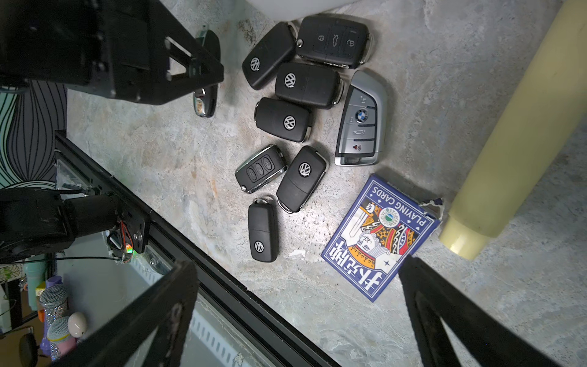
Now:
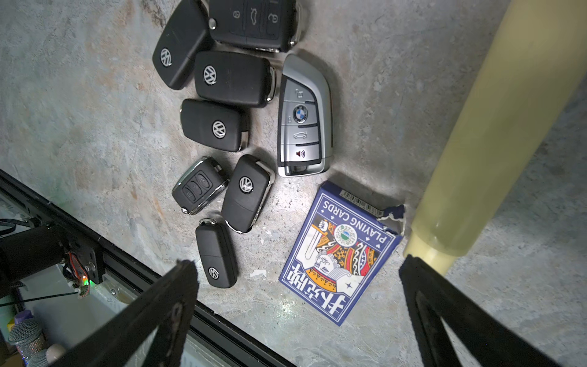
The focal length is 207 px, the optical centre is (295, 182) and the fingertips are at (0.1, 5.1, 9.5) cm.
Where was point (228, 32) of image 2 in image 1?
[312, 50]
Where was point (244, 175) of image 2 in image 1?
[304, 161]
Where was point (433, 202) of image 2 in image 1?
[468, 194]
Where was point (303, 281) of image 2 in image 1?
[344, 257]
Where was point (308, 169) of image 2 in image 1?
[361, 160]
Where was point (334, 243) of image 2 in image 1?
[378, 223]
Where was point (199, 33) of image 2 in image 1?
[286, 48]
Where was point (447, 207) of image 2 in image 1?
[481, 197]
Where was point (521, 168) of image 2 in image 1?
[542, 171]
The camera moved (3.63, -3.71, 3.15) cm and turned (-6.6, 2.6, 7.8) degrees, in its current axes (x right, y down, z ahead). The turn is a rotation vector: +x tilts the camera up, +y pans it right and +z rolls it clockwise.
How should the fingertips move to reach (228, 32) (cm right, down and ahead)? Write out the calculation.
In image 1: (312, 50)
Lens distortion: small
Corrected for the turn = (312, 50) rotated by (6.6, -2.6, -7.8) degrees = (282, 13)
Parallax in x = 282 - 228 = 54 px
Pixels from centre = 282 - 295 = -13 px
Depth = (focal length * move right - pixels from centre * move ahead) / parallax = (207 * 3.63 - (-13) * 3.15) / 54 = (751.41 - (-40.95)) / 54 = 792.36 / 54 = 14.7 cm
Right of the camera ~ -4.8 cm
Down from the camera ~ -9.9 cm
From the fingertips = (right, down, depth) - fingertips = (-4.8, -9.9, 14.7) - (0.1, 5.1, 9.5) = (-4.9, -15.0, 5.2) cm
Between the fingers? no
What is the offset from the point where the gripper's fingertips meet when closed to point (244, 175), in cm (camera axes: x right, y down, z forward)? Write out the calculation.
In image 1: (304, 161)
Lens distortion: small
Corrected for the turn = (304, 161) rotated by (6.6, -2.6, -7.8) degrees = (290, 136)
Parallax in x = 290 - 244 = 46 px
Pixels from centre = 290 - 295 = -5 px
Depth = (focal length * move right - pixels from centre * move ahead) / parallax = (207 * 3.63 - (-5) * 3.15) / 46 = (751.41 - (-15.75)) / 46 = 767.16 / 46 = 16.7 cm
Right of the camera = (x - centre x) * depth / focal length = (244 - 295) * 16.7 / 207 = -4.1 cm
Down from the camera = (y - centre y) * depth / focal length = (175 - 182) * 16.7 / 207 = -0.6 cm
From the fingertips = (right, down, depth) - fingertips = (-4.1, -0.6, 16.7) - (0.1, 5.1, 9.5) = (-4.2, -5.7, 7.2) cm
Between the fingers? no
